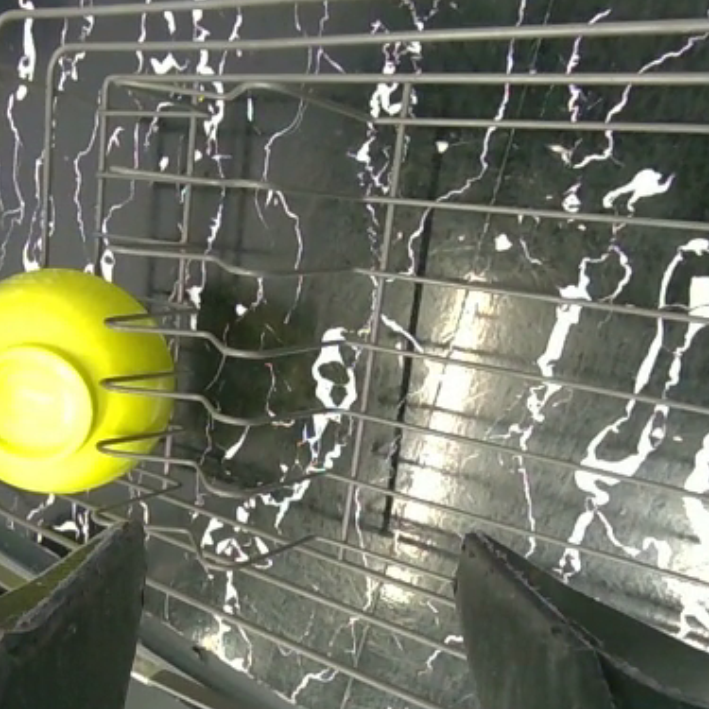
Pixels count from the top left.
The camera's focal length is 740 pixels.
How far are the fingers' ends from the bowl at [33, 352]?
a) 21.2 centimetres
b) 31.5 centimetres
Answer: a)
